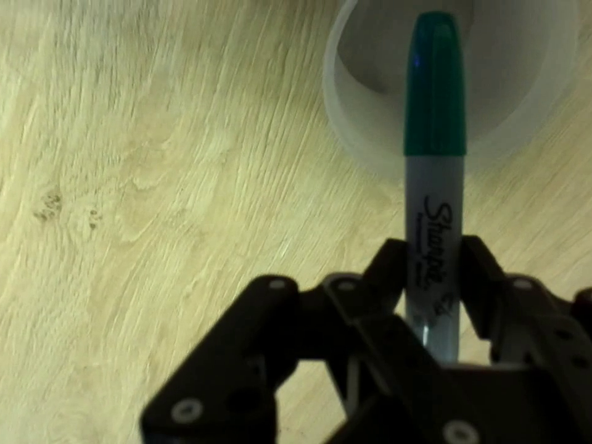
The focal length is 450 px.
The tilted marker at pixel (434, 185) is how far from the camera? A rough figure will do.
About 144 mm.
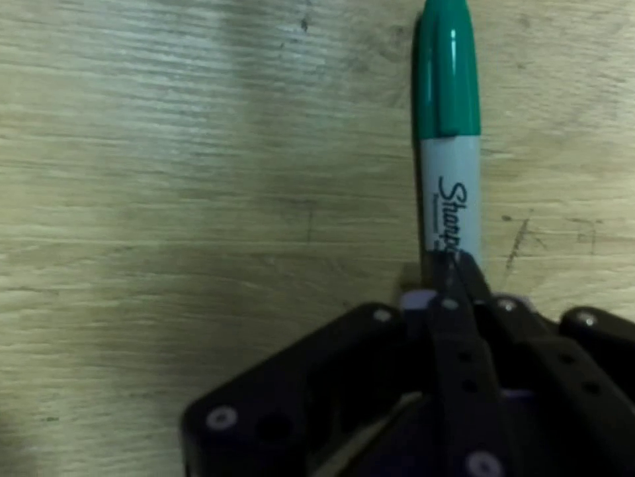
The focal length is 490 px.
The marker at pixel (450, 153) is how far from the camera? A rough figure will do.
About 171 mm.
